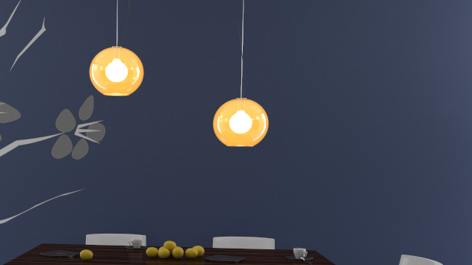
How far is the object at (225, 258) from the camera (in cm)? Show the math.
Edge pixels: (206, 257), (243, 260)
True size ≈ 23.9 cm
Size in pixels = √((243 − 206)² + (260 − 257)²) = 37 px
Focal length ≈ 660 px
Distance from the camera = focal length × true size ÷ size in pixels = 660 × 23.9 ÷ 37 = 426.3 cm
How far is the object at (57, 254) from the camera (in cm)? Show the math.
Edge pixels: (40, 254), (78, 253)
True size ≈ 25.7 cm
Size in pixels = √((78 − 40)² + (254 − 253)²) = 38 px
Distance from the camera = focal length × true size ÷ size in pixels = 660 × 25.7 ÷ 38 = 446.4 cm
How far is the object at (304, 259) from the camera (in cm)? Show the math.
Edge pixels: (286, 257), (312, 260)
True size ≈ 16.9 cm
Size in pixels = √((312 − 286)² + (260 − 257)²) = 26 px
Distance from the camera = focal length × true size ÷ size in pixels = 660 × 16.9 ÷ 26 = 429.0 cm
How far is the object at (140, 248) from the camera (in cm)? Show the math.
Edge pixels: (125, 247), (152, 247)
True size ≈ 19.7 cm
Size in pixels = 152 − 125 = 27 px
Distance from the camera = focal length × true size ÷ size in pixels = 660 × 19.7 ÷ 27 = 481.6 cm
